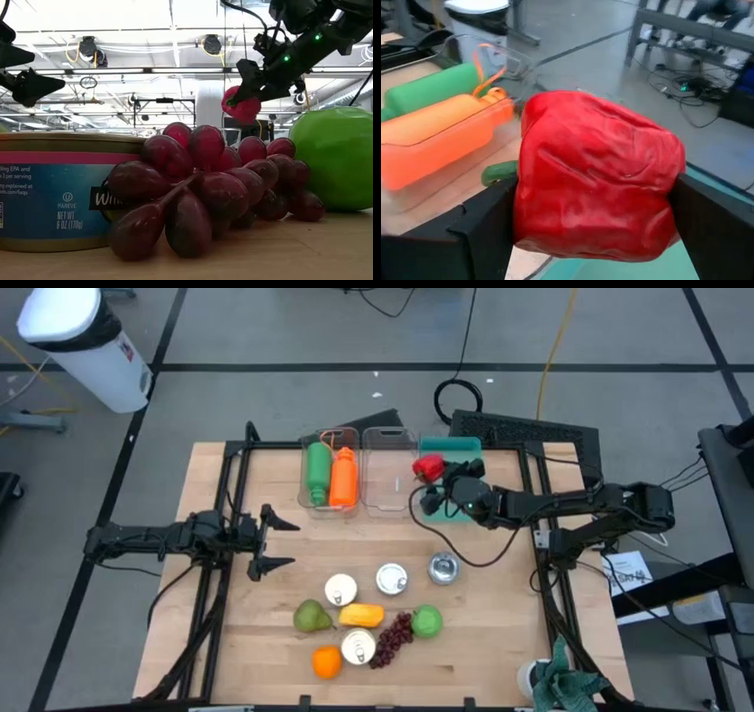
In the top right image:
[request] How far away from the viewer does the red bell pepper at (596, 185) sit (inches)? Round it. Just the number.
[reply] 3
[request] What width must the gripper clear to close on the red bell pepper at (596, 185) (inches)? Round it. Just the number.
[reply] 2
